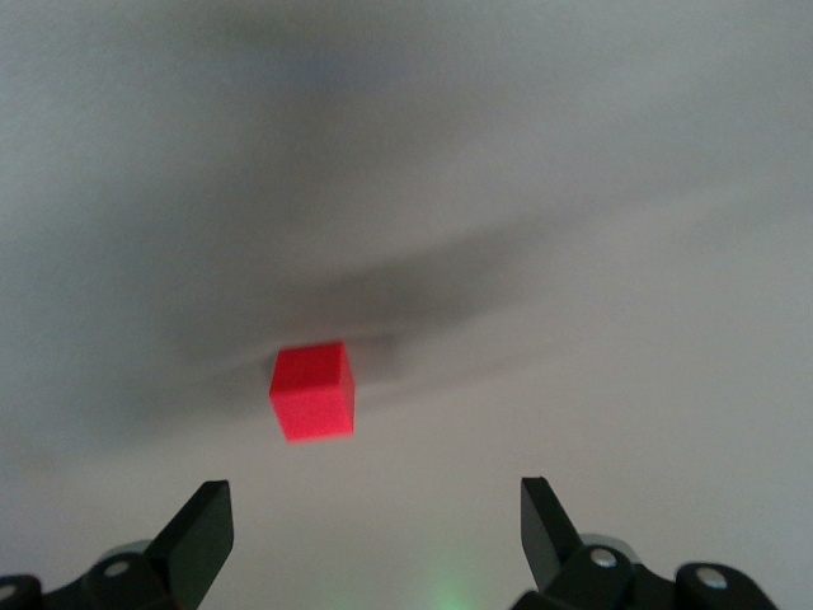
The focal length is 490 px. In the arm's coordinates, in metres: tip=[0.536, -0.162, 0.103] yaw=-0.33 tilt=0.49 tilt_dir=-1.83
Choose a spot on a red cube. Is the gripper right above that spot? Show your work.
Red cube: at (311, 393)
Going straight down, the gripper lands at: (377, 301)
Gap right in the image ~ -0.034 m
Gap up in the image ~ -0.028 m
Image right, in the arm's axes = (cos(yaw), sin(yaw)) = (cos(-0.33), sin(-0.33)) = (0.946, -0.324)
Image up, in the arm's axes = (-sin(yaw), cos(yaw)) = (0.324, 0.946)
Move = gap right * image right + gap up * image up = -0.034 * (0.946, -0.324) + (-0.028) * (0.324, 0.946) = (-0.041, -0.015) m
Goal = tip + move = (0.536, -0.162) + (-0.041, -0.015) = (0.495, -0.177) m
Distance to move = sqrt((-0.041)**2 + (-0.015)**2) = 0.044 m
Lined up (within 0.02 m)? 0.044 >= 0.02, so no
